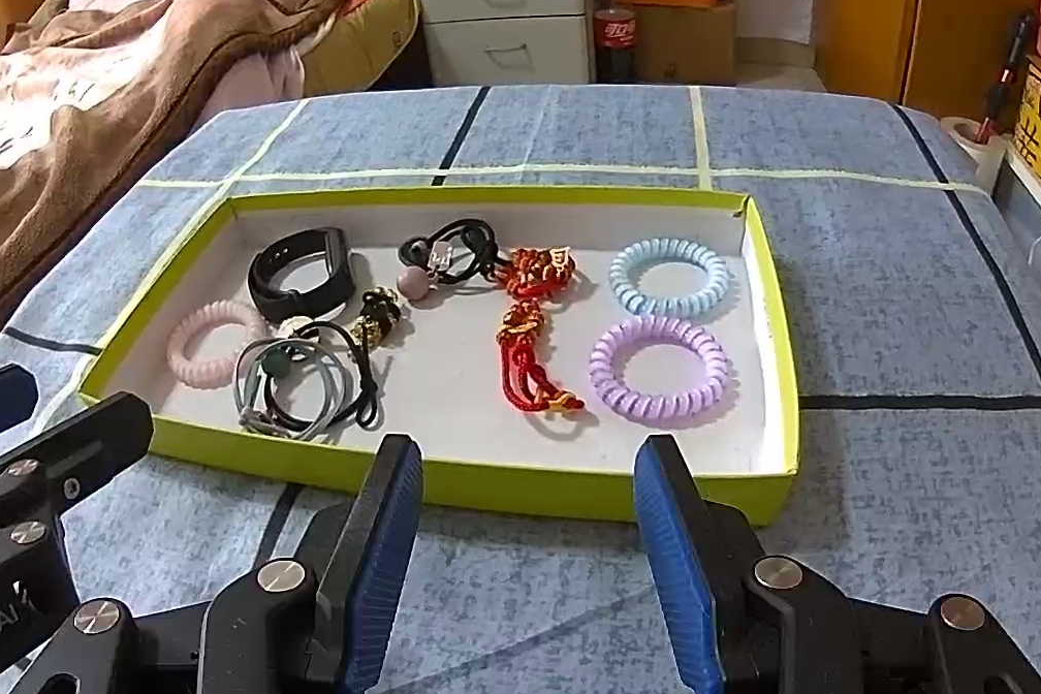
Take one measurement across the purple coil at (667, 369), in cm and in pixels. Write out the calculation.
Actual size ≈ 5.3 cm
Opposite edges: (590, 369), (729, 369)
Size in the image = 729 - 590 = 139 px
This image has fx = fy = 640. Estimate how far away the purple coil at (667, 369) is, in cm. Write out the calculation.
Depth = focal length × actual size / size in the image = 640 × 5.3 / 139 = 24.4 cm
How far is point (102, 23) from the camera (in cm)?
136.9
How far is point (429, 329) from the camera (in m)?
0.274
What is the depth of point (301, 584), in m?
0.075
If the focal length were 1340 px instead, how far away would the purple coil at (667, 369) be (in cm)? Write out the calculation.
Depth = focal length × actual size / size in the image = 1340 × 5.3 / 139 = 51.1 cm
